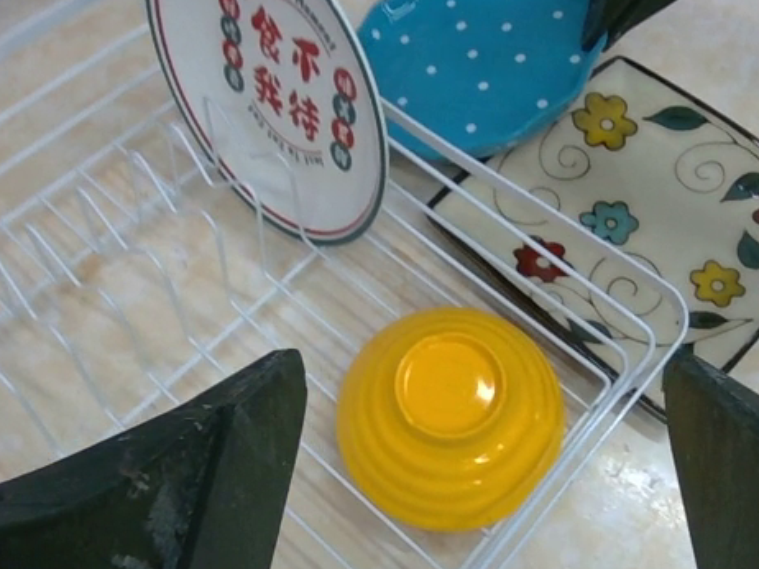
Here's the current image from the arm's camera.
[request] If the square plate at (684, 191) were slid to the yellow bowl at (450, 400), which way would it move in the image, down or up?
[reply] down
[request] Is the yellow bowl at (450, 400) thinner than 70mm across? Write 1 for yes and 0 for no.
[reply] 0
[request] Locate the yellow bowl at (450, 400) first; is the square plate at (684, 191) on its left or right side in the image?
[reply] right
